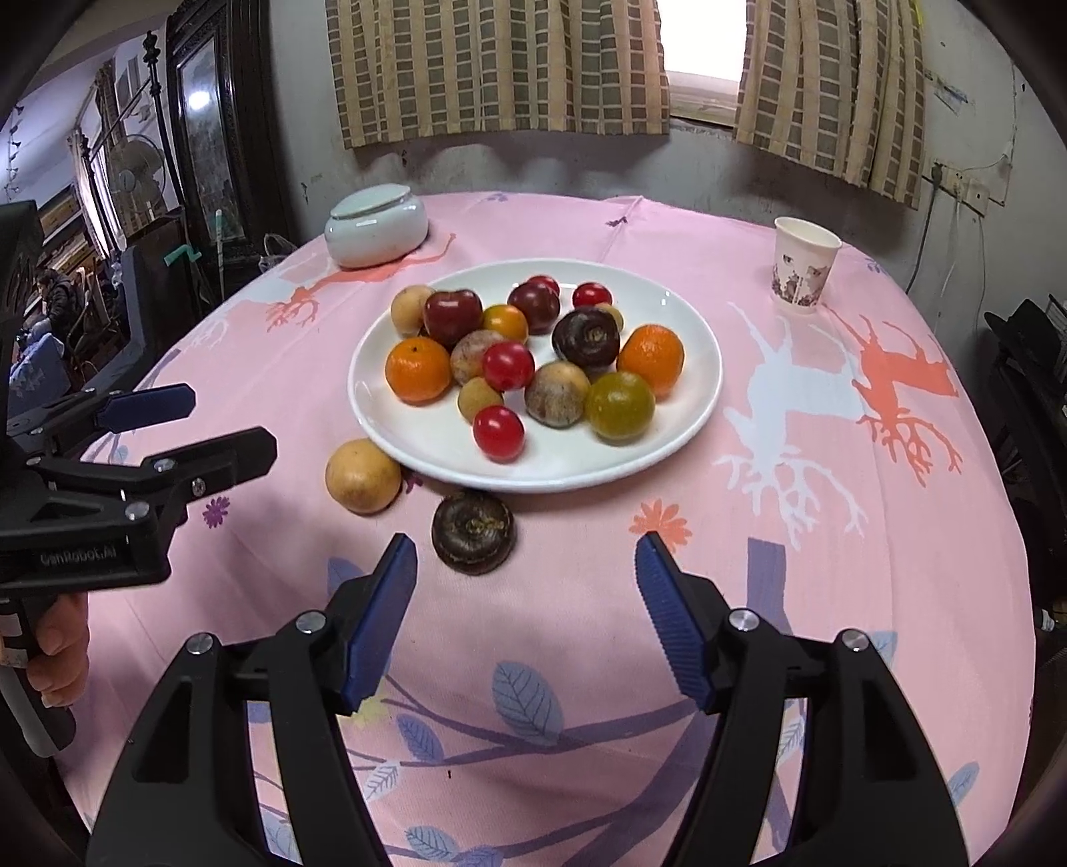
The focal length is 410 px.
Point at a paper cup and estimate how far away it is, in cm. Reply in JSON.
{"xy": [804, 274], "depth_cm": 30.3}
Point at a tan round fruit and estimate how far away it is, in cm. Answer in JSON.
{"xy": [362, 474], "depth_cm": 21.0}
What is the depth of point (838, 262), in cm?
40.7
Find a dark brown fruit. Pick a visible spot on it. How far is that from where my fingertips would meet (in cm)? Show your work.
Where the fingertips would meet: at (531, 548), depth ≈ 12.9 cm
Dark brown fruit: at (474, 531), depth ≈ 19.5 cm
Forward = object depth − fingertip depth = 19.5 − 12.9 = 6.6 cm
Right of the fingertips ≈ -2.7 cm
Down from the fingertips ≈ 1.0 cm
Total distance = √(forward² + right² + down²) = √(6.6² + (-2.7)² + 1.0²) = 7.2 cm
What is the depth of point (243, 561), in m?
0.203
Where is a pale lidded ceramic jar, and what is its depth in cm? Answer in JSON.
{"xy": [377, 226], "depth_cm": 42.1}
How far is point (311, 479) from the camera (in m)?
0.243
